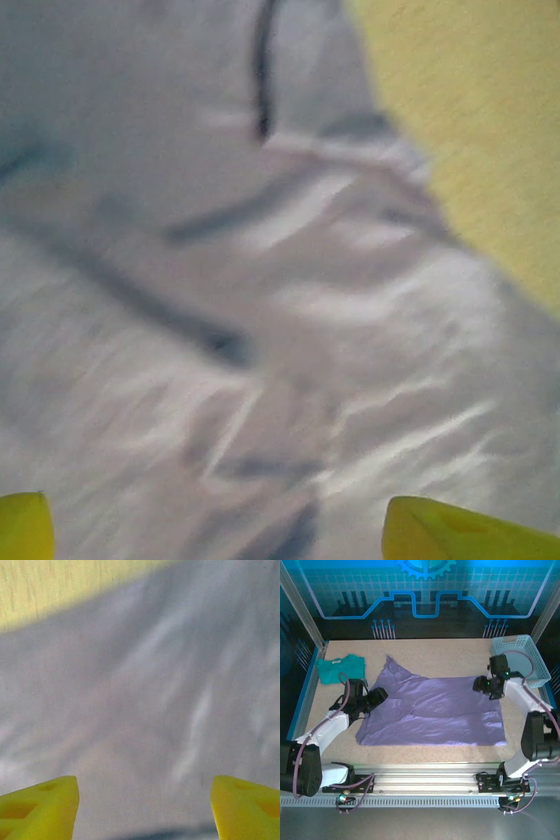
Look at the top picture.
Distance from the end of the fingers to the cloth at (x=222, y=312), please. 0.130 m
